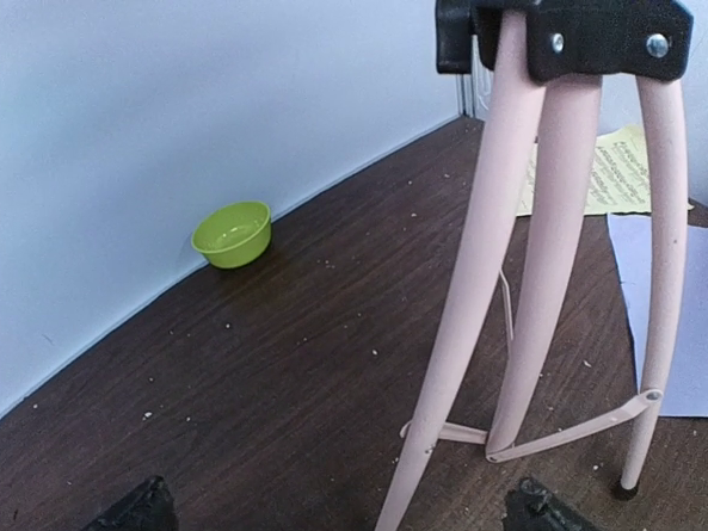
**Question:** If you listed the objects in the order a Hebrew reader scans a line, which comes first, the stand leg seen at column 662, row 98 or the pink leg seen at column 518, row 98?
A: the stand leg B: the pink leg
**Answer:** A

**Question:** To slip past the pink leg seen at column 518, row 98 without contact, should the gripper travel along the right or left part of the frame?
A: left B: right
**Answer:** A

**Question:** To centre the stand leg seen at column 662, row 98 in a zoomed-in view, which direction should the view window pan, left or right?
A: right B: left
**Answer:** A

